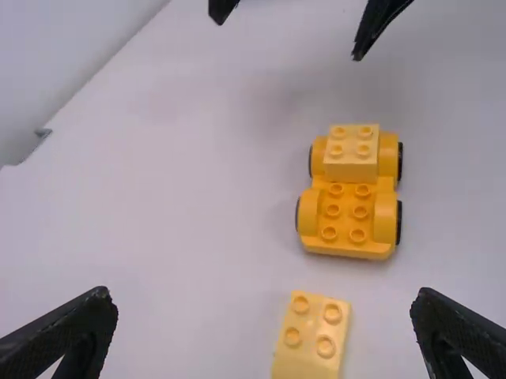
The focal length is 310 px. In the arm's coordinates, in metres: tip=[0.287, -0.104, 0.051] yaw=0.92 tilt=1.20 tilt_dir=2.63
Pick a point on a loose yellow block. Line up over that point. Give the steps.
Loose yellow block: pixel (310, 335)
Where the gripper would land: (312, 358)
Error right in the image ≈ 0.000 m
Error up in the image ≈ 0.010 m
Image right, in the arm's axes = (cos(yaw), sin(yaw)) = (cos(0.92), sin(0.92)) = (0.606, 0.796)
Image up, in the arm's axes = (-sin(yaw), cos(yaw)) = (-0.796, 0.606)
Move = error right · image right + error up · image up = 0.000 · (0.606, 0.796) + 0.010 · (-0.796, 0.606) = (-0.008, 0.006) m
Target = tip + move = (0.287, -0.104) + (-0.008, 0.006) = (0.279, -0.098) m
Distance to move = √((-0.008)² + 0.006²) = 0.010 m
Lined up to begin with (within 0.02 m)? 0.010 < 0.02, so yes
